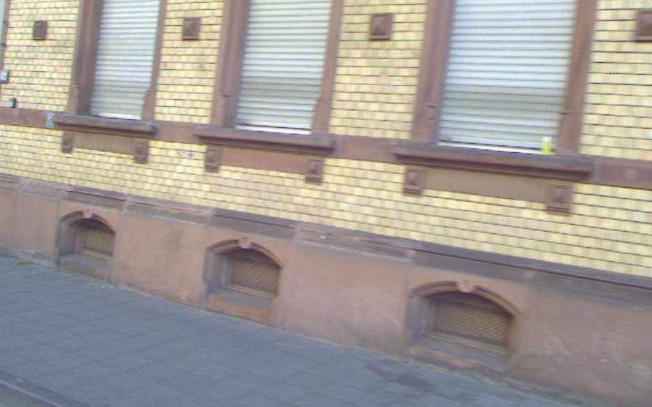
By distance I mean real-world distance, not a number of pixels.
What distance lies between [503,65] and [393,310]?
7.11ft

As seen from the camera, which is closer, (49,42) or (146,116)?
(146,116)

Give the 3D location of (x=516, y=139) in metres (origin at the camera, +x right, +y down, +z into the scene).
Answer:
(1.56, -0.51, 5.60)

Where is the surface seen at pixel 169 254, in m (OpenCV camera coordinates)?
(-1.61, 0.51, 7.13)

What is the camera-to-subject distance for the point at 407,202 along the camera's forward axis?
5.90 m

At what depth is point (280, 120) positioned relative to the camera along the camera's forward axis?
681 cm

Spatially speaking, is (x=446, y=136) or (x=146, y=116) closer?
(x=446, y=136)

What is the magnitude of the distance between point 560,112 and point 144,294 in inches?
178

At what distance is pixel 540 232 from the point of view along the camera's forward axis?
17.4ft

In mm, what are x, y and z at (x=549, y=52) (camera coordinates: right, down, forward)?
(1806, -1176, 5525)

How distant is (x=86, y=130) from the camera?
794 cm

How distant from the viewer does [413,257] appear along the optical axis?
5808 millimetres

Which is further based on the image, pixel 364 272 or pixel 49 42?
pixel 49 42

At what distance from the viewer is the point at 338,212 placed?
6235 mm

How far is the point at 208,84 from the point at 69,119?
203 cm

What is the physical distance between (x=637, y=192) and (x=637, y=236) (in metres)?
0.31

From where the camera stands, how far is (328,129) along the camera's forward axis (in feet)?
20.8

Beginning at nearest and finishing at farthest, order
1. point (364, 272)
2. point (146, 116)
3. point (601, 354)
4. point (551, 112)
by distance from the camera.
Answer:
point (601, 354)
point (551, 112)
point (364, 272)
point (146, 116)

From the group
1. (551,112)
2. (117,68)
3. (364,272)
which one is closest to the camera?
(551,112)

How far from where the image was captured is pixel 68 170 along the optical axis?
8.16m

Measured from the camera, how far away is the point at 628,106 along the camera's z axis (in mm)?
5019

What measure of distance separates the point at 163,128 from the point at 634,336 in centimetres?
497

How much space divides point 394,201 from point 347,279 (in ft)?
2.54
